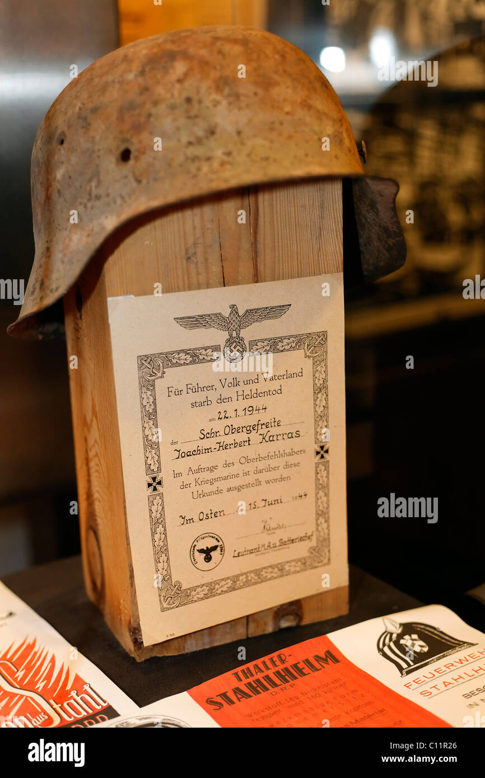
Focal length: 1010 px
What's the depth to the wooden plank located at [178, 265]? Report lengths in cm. 70.8
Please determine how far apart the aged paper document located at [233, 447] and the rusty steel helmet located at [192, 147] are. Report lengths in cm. 22.1
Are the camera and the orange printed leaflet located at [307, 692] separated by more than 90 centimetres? nope
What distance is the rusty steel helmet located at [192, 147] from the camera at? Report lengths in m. 0.656
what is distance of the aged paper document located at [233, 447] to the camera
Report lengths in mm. 748
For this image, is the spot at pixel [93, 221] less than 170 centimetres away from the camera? yep
